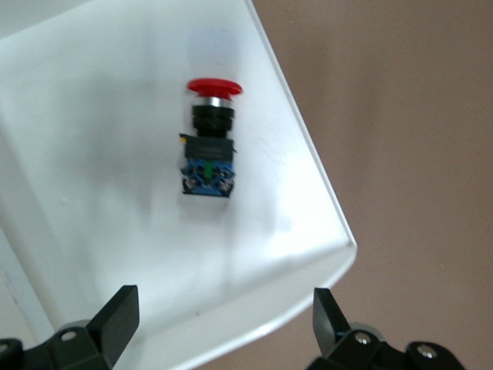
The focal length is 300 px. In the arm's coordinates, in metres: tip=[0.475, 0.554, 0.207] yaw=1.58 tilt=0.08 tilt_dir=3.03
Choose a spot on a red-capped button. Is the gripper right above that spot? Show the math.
Red-capped button: at (218, 88)
Spot straight below the gripper: (233, 255)
Error right in the picture ≈ -0.008 m
Error up in the picture ≈ 0.126 m
Picture right, in the arm's axes = (cos(yaw), sin(yaw)) = (cos(1.58), sin(1.58)) = (-0.009, 1.000)
Picture up, in the arm's axes = (-sin(yaw), cos(yaw)) = (-1.000, -0.009)
Move = error right × picture right + error up × picture up = -0.008 × (-0.009, 1.000) + 0.126 × (-1.000, -0.009) = (-0.126, -0.009) m
New position = tip + move = (0.475, 0.554) + (-0.126, -0.009) = (0.349, 0.545) m
Distance to move = √((-0.126)² + (-0.009)²) = 0.126 m
Lined up (within 0.02 m)? 0.126 ≥ 0.02, so no
